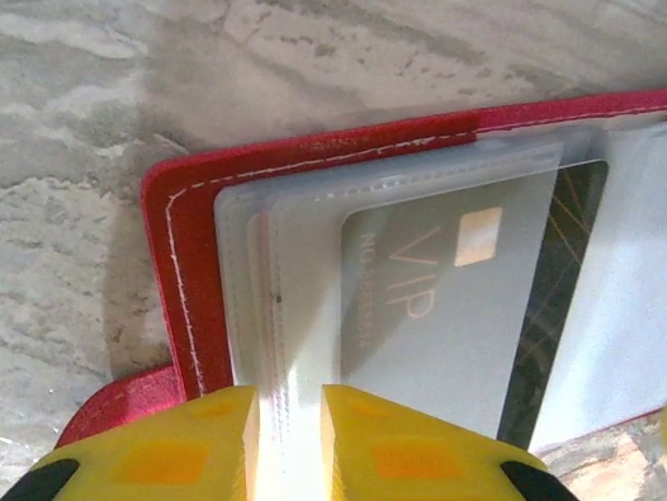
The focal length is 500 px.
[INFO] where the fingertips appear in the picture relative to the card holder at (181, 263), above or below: below
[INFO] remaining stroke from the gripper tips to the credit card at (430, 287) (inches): 0.4
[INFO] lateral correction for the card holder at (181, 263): left
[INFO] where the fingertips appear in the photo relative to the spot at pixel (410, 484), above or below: above
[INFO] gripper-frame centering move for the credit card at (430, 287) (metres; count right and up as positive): 0.026, 0.021
